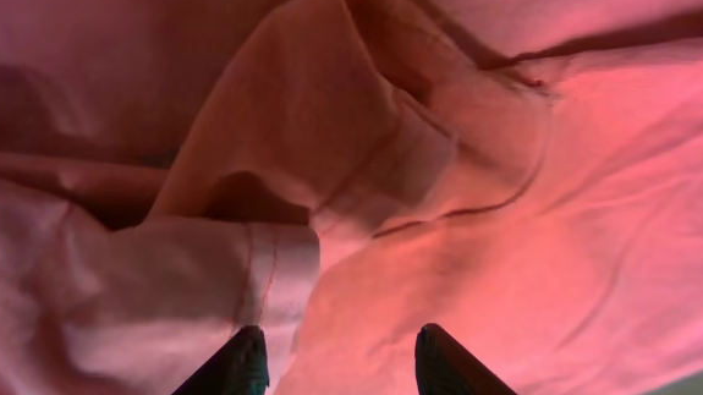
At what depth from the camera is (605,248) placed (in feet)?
0.479

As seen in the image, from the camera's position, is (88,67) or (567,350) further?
(567,350)

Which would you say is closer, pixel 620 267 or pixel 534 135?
pixel 534 135

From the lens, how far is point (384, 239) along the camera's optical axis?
0.424 ft

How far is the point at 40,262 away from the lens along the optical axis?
9.2 centimetres

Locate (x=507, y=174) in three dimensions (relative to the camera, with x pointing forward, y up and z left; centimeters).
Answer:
(12.5, 0.7, -4.9)

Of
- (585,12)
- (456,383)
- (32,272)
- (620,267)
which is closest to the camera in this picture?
(456,383)

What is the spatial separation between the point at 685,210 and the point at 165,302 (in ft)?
0.568

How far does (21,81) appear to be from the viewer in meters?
0.099

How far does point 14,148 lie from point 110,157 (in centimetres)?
2.4

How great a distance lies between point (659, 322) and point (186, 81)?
0.196 metres

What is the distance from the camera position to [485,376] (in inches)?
2.64

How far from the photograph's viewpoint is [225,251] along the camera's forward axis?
9.4 cm

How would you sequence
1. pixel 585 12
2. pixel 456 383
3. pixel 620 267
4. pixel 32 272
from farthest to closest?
pixel 620 267 > pixel 585 12 > pixel 32 272 > pixel 456 383

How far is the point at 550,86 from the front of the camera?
0.118 metres

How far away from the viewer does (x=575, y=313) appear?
0.154 m

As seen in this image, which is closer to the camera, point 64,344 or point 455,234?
point 64,344

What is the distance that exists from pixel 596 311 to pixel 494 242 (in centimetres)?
5.8

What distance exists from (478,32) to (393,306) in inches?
3.56

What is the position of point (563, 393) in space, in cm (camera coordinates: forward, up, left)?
(17.3, -8.6, -9.2)

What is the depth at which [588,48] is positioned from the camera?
0.117 m

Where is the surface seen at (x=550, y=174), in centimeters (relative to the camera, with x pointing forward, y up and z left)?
(12.9, 0.7, -6.4)

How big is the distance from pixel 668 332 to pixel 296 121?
176mm
